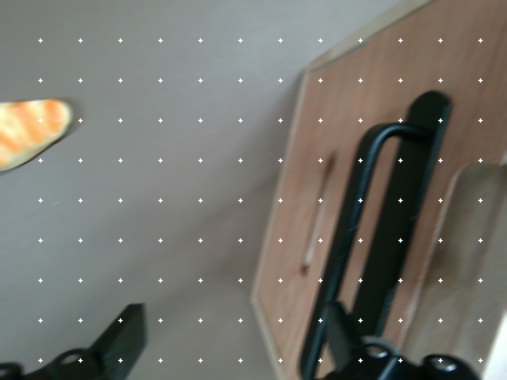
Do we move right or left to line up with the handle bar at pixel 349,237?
right
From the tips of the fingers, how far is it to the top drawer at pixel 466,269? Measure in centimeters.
11.1 cm
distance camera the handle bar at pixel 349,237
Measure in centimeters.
16.1 cm
